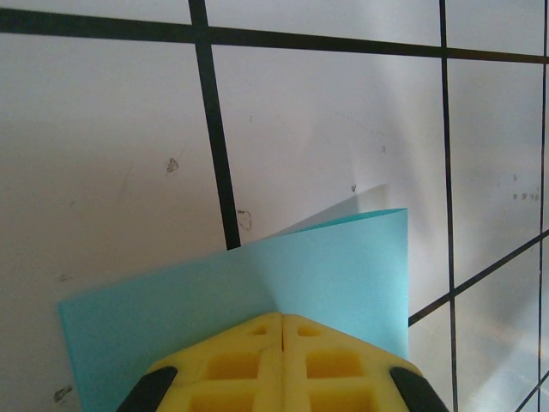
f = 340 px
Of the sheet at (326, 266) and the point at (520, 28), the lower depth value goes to the sheet at (326, 266).
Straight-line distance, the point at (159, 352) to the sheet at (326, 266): forty-eight millimetres.
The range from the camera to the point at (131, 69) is sixty-nine millimetres.
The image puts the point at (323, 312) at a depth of ninety-eight millimetres.
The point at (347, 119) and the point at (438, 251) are seventy-two millimetres apart.
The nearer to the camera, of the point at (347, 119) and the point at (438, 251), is the point at (347, 119).
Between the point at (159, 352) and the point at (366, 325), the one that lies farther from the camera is the point at (366, 325).
